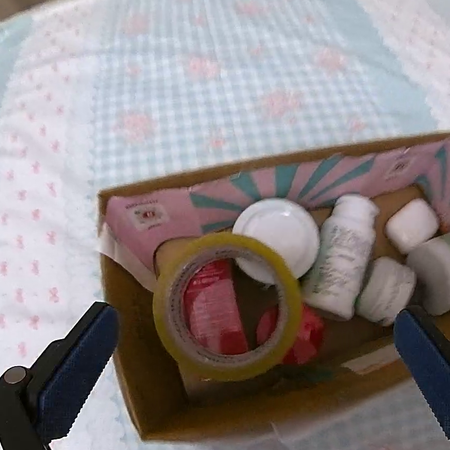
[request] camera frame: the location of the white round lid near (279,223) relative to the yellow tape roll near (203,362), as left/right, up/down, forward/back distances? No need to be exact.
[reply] right 0.05 metres, up 0.09 metres, forward 0.07 metres
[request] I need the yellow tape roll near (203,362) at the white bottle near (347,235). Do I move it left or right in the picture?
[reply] right
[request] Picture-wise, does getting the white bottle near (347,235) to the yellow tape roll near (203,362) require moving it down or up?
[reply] down
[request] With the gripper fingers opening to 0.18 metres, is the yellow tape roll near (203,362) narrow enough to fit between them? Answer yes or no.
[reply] yes
